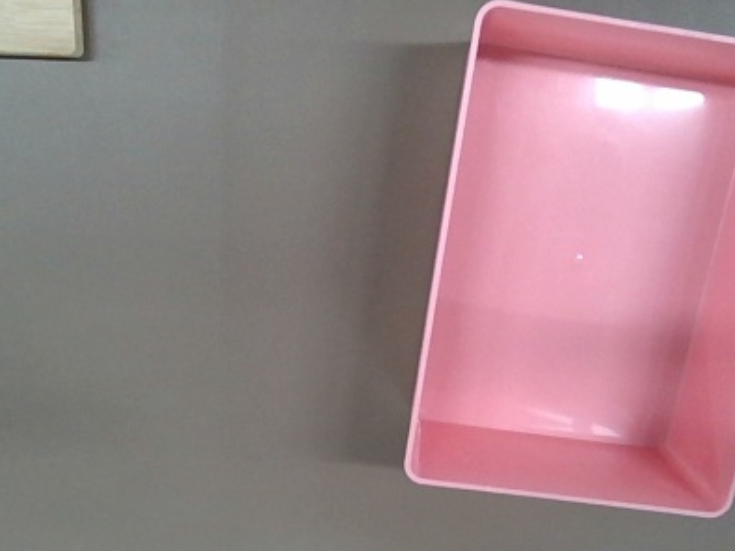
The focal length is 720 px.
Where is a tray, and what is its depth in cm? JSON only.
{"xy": [639, 164], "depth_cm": 55.4}
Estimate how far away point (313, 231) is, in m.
0.564
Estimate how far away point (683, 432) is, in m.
0.584
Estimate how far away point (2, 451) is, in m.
0.607
